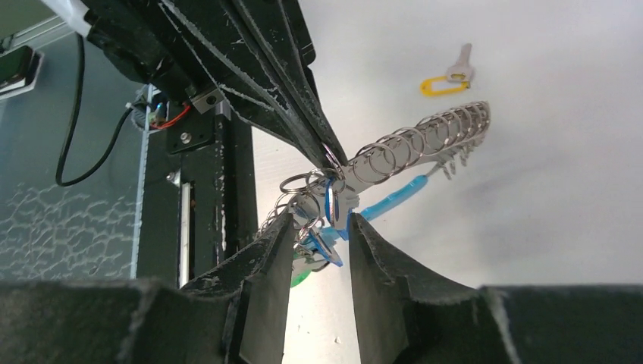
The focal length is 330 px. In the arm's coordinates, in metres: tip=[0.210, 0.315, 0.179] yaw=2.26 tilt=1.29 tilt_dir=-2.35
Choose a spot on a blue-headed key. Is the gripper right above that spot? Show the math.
Blue-headed key: at (331, 203)
Going straight down, the gripper lands at: (324, 223)
Gap right in the picture ≈ 0.006 m
Gap up in the picture ≈ 0.008 m
Picture right, in the arm's axes = (cos(yaw), sin(yaw)) = (cos(2.26), sin(2.26)) = (-0.636, 0.772)
Picture up, in the arm's axes = (-sin(yaw), cos(yaw)) = (-0.772, -0.636)
Move = gap right × picture right + gap up × picture up = 0.006 × (-0.636, 0.772) + 0.008 × (-0.772, -0.636) = (-0.010, 0.000) m
New position = tip + move = (0.210, 0.315) + (-0.010, 0.000) = (0.200, 0.315) m
Distance to move = √((-0.010)² + 0.000²) = 0.010 m
Lined up (within 0.02 m)? 0.010 < 0.02, so yes
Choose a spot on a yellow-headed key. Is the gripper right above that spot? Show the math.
Yellow-headed key: at (442, 85)
Going straight down, the gripper lands at: (324, 223)
Gap right in the picture ≈ 0.077 m
Gap up in the picture ≈ 0.186 m
Picture right, in the arm's axes = (cos(yaw), sin(yaw)) = (cos(2.26), sin(2.26)) = (-0.636, 0.772)
Picture up, in the arm's axes = (-sin(yaw), cos(yaw)) = (-0.772, -0.636)
Move = gap right × picture right + gap up × picture up = 0.077 × (-0.636, 0.772) + 0.186 × (-0.772, -0.636) = (-0.193, -0.059) m
New position = tip + move = (0.210, 0.315) + (-0.193, -0.059) = (0.017, 0.256) m
Distance to move = √((-0.193)² + (-0.059)²) = 0.202 m
Lined up (within 0.02 m)? 0.202 ≥ 0.02, so no
